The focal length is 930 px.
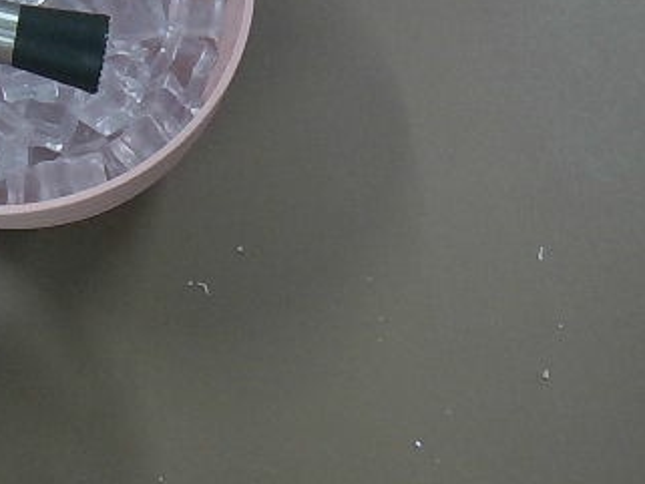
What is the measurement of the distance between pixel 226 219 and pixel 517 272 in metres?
0.144

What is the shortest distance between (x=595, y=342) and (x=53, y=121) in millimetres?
272

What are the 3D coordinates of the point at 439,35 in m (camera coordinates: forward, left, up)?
(0.499, -0.059, 0.106)

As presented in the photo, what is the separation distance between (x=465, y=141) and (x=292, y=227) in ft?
0.325

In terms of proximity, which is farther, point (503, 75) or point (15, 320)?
point (503, 75)

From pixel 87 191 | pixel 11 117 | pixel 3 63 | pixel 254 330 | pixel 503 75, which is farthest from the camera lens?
pixel 503 75

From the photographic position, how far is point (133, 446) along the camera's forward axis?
16.30 inches

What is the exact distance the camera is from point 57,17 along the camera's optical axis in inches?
14.79

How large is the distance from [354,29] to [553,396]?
21.0 centimetres

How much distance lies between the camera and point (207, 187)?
18.05 inches

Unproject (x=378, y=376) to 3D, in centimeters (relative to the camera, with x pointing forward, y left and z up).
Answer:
(43.7, -2.6, -6.3)

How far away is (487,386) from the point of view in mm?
442

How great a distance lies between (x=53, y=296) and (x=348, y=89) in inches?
7.08

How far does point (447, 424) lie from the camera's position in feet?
1.423

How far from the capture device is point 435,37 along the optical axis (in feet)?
1.634

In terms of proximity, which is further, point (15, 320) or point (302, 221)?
point (302, 221)

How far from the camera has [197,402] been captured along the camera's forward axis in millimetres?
424

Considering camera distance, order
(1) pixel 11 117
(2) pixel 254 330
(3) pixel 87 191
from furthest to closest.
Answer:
(2) pixel 254 330
(1) pixel 11 117
(3) pixel 87 191

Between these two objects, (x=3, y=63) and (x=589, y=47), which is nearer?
(x=3, y=63)

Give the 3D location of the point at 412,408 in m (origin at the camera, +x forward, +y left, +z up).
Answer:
(0.434, -0.042, -0.078)

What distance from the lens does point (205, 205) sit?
17.93 inches

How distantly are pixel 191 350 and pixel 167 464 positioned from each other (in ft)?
0.178

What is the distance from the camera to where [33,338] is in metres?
0.425
